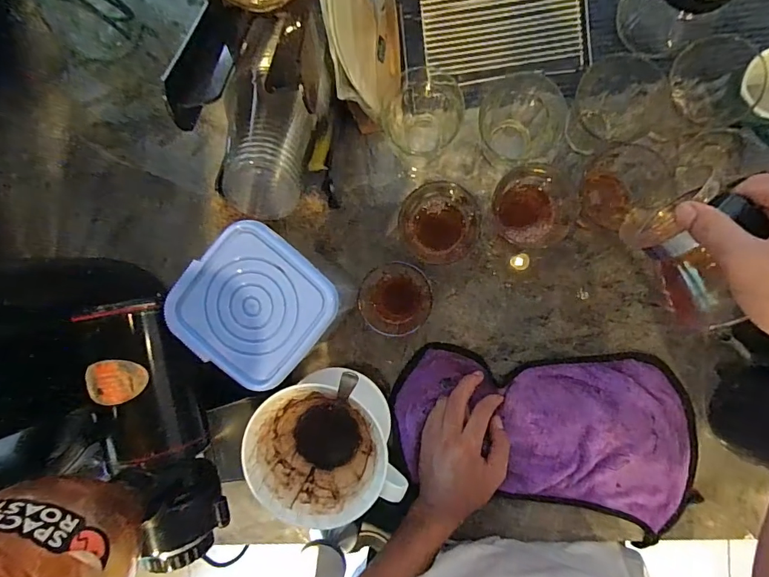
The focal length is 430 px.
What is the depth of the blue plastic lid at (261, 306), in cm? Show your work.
Endpoints: (192, 261), (305, 358)
True size: about 11.2 cm
Size in pixels = sqrt((305 - 192)^2 + (358 - 261)^2) = 149 px
Distance = focal length * true size / size in pixels = 430 * 11.2 / 149 = 32.3 cm
